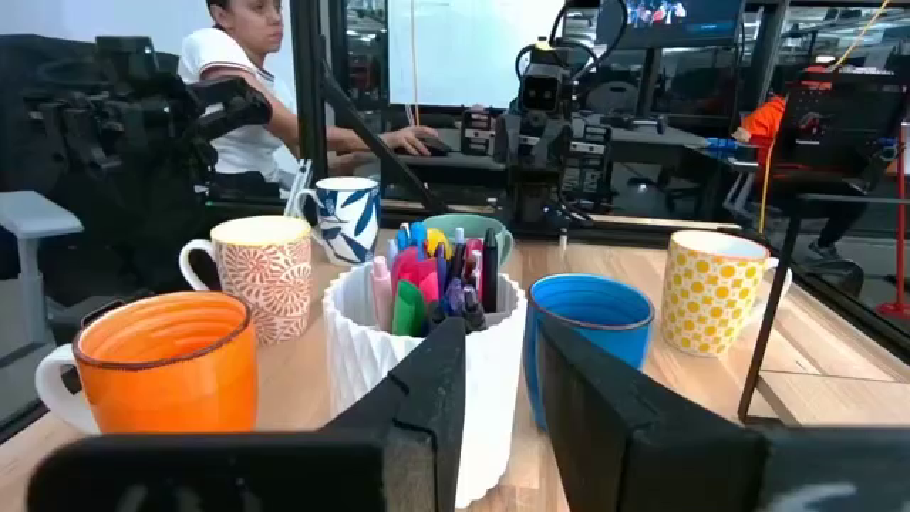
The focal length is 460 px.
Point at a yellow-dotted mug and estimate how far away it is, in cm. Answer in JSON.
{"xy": [718, 263], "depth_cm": 40.3}
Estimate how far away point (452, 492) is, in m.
0.081
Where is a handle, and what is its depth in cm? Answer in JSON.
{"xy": [67, 404], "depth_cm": 27.2}
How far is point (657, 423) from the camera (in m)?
0.061
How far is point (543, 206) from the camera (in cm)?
75.1
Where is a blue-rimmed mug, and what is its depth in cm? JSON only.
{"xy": [346, 196], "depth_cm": 58.8}
